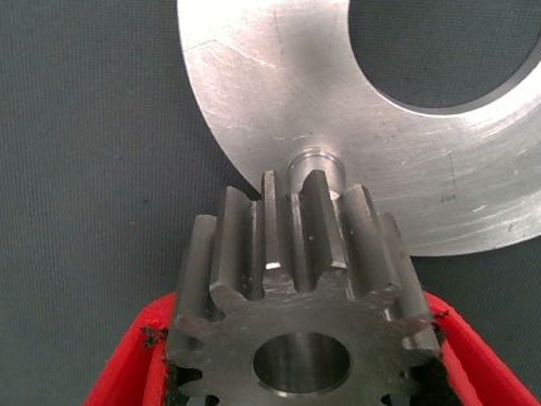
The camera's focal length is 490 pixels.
the spot at pixel 521,120 z-depth = 13 cm
the spot at pixel 401,130 observed depth = 13 cm
viewer distance to the spot at pixel 176,299 = 8 cm
estimated depth of the spot at pixel 283,386 = 8 cm
the spot at pixel 442,342 depth (from camera) = 8 cm
camera-to-spot at pixel 275,133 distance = 13 cm
camera range to the spot at pixel 225,280 = 7 cm
